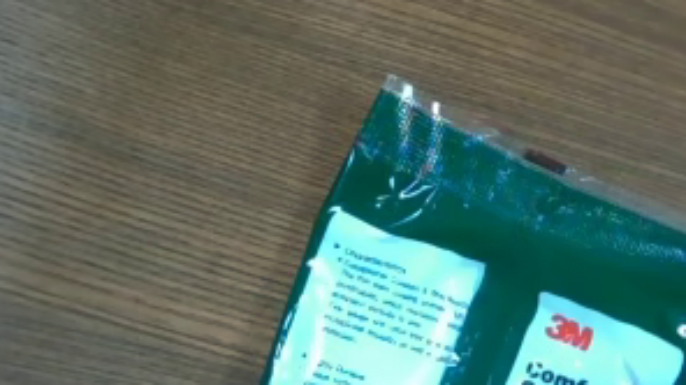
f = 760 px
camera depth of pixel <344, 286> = 23.0 centimeters
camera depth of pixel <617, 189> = 25.1 centimeters
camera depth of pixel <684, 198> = 26.8 centimeters
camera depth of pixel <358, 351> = 22.8 centimeters
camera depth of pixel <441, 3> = 25.8 centimeters
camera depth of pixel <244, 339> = 23.6 centimeters
